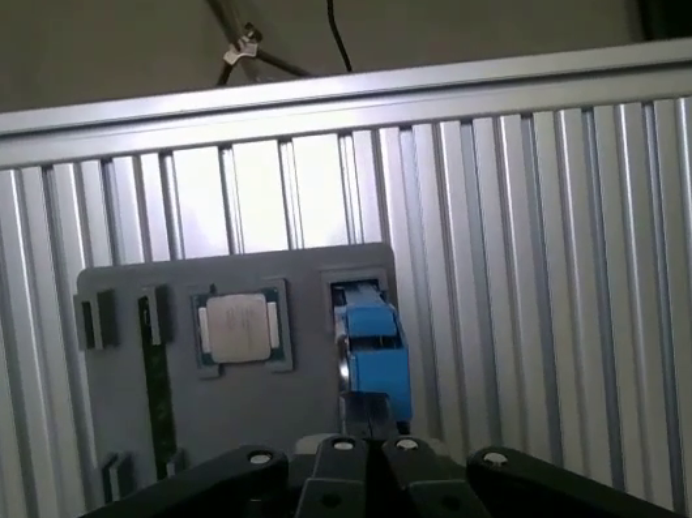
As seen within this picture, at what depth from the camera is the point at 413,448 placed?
0.396ft

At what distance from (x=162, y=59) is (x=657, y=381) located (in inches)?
39.71

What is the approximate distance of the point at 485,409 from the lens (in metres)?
0.340

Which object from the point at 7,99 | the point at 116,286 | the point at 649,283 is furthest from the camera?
the point at 7,99

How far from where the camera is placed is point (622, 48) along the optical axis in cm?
33.1

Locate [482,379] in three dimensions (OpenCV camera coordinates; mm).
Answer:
(88, 78, 339)

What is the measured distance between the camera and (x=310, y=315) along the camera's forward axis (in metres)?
0.321

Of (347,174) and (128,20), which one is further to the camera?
(128,20)

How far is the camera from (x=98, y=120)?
12.36 inches

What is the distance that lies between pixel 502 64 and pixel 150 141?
227 millimetres

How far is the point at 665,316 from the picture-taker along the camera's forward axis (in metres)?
0.345

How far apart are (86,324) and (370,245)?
0.580 feet

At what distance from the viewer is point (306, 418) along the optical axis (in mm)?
327

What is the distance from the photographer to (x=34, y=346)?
0.325 meters

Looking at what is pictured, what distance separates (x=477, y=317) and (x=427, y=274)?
0.140ft

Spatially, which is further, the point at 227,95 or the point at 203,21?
the point at 203,21

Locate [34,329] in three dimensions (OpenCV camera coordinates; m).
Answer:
(-0.202, 0.046, 0.324)

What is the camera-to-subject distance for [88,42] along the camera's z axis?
1.021m

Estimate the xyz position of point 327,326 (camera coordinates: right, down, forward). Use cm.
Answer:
(-1.2, 4.2, 32.2)

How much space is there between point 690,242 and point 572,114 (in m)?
0.114

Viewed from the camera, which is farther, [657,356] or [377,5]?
[377,5]

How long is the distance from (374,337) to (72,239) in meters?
0.232

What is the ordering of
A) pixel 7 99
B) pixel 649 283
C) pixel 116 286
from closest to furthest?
pixel 116 286 → pixel 649 283 → pixel 7 99
